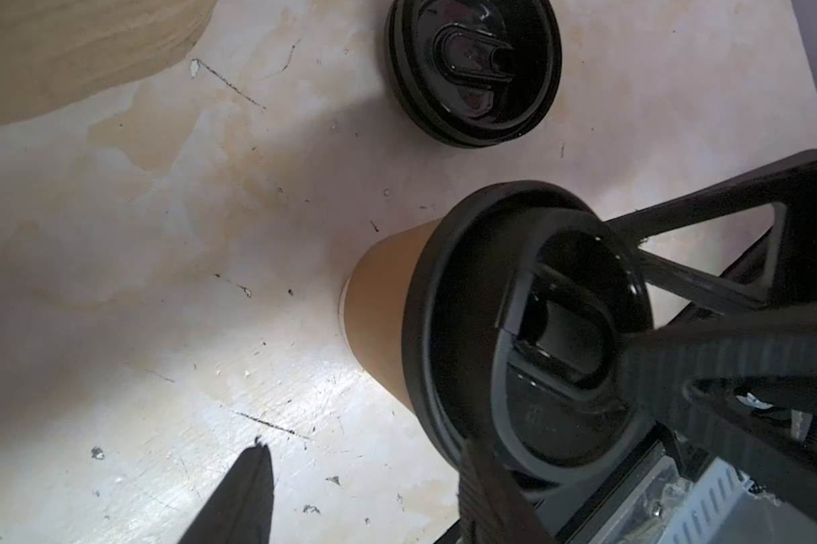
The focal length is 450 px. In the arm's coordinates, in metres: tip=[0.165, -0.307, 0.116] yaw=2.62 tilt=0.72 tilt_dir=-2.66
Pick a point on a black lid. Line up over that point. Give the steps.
Black lid: at (473, 37)
Going straight down, the gripper lands at: (254, 375)
Offset right in the image ≈ 0.103 m
Offset up in the image ≈ 0.152 m
Image right, in the arm's axes = (cos(yaw), sin(yaw)) = (cos(2.62), sin(2.62)) = (-0.867, 0.498)
Image up, in the arm's axes = (-sin(yaw), cos(yaw)) = (-0.498, -0.867)
Move = offset right × image right + offset up × image up = 0.103 × (-0.867, 0.498) + 0.152 × (-0.498, -0.867) = (-0.165, -0.080) m
Goal = tip + move = (0.165, -0.307) + (-0.165, -0.080) = (0.000, -0.387) m
Length of the move = √((-0.165)² + (-0.080)²) = 0.183 m
Lined up before moving (within 0.02 m)? 0.183 ≥ 0.02, so no
